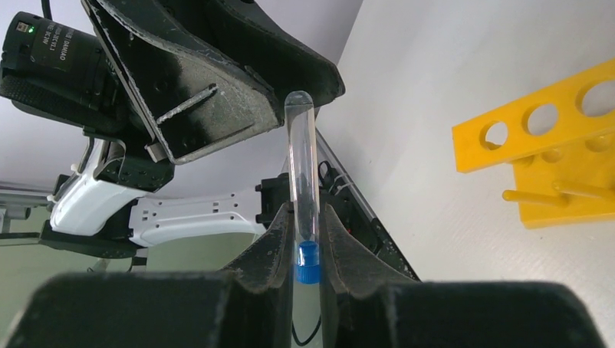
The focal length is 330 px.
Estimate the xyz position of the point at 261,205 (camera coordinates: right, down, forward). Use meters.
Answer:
(-0.065, 0.044, 0.468)

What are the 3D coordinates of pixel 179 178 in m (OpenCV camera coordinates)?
(-0.304, 0.012, 0.789)

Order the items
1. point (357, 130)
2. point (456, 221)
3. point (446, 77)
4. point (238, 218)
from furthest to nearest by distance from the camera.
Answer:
point (357, 130) > point (238, 218) > point (446, 77) > point (456, 221)

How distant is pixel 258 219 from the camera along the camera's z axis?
45.8 centimetres

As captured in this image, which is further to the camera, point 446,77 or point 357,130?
point 357,130

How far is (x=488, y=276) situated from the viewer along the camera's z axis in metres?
0.314

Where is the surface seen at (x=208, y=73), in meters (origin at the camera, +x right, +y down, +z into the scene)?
(-0.040, -0.040, 0.133)

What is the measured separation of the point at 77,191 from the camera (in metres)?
0.357

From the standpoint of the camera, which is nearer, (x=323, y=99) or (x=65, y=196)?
(x=323, y=99)

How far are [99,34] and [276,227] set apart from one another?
138 mm

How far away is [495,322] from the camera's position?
31 mm

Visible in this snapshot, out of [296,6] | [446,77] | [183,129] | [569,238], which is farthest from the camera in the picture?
[296,6]

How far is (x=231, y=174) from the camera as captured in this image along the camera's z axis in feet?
2.704

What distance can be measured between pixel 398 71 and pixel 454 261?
278 millimetres

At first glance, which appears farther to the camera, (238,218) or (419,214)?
(238,218)

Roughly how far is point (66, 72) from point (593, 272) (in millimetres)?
396

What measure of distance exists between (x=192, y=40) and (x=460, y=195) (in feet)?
1.040

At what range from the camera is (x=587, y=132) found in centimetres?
18.0

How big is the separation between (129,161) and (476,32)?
379mm

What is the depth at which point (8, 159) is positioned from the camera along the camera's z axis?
2.144 ft

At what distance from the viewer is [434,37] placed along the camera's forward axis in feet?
1.388

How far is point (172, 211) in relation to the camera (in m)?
0.468

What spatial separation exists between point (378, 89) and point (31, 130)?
2.124 ft
